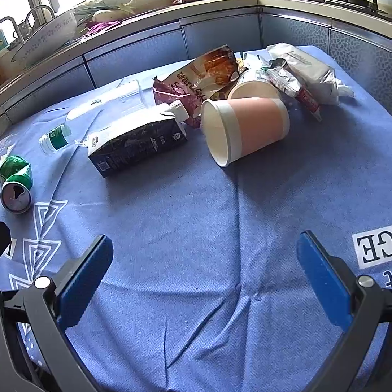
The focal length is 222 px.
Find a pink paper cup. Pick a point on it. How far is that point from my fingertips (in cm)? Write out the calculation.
Where the fingertips would meet: pixel (205, 235), depth: about 12.9 cm
Pink paper cup: pixel (246, 128), depth: about 20.5 cm
Ahead = object depth - fingertip depth = 20.5 - 12.9 = 7.6 cm
Right of the fingertips: about 4.0 cm
Down from the fingertips: about -8.0 cm
Straight-line distance = sqrt(ahead^2 + right^2 + down^2) = sqrt(7.6^2 + 4.0^2 + (-8.0)^2) = 11.7 cm
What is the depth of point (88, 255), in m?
0.087
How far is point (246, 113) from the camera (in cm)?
20.6
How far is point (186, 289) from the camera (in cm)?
16.9
